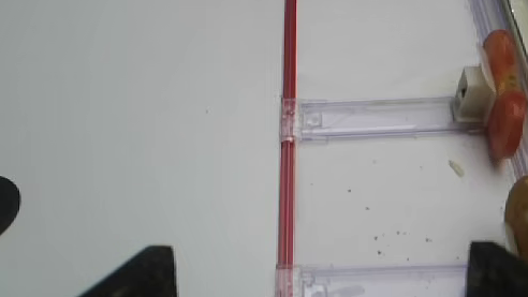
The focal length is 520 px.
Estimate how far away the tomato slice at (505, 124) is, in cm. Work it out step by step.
Real size ≈ 4.8 cm
Edges: (499, 160), (512, 91)
Size in pixels = sqrt((512 - 499)^2 + (160 - 91)^2) = 70 px
Depth = focal length * real size / size in pixels = 520 * 4.8 / 70 = 35.7 cm
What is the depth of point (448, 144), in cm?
39.2
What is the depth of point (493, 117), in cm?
36.3
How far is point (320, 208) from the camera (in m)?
0.369
